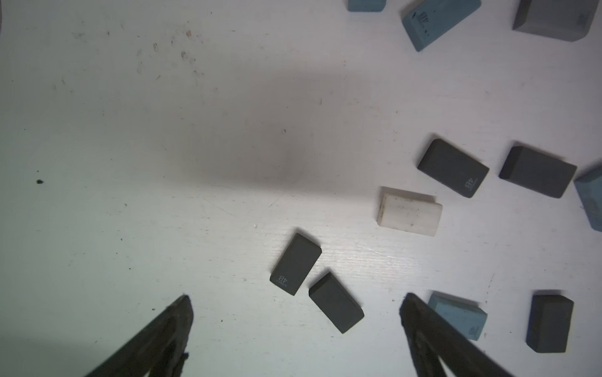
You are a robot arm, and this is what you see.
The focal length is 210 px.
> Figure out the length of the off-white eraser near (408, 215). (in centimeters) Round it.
5
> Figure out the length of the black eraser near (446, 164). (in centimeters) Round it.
5
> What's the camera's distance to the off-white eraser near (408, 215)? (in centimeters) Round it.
16
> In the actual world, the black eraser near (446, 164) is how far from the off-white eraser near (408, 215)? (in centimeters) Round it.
5
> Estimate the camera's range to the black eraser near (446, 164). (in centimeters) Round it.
16
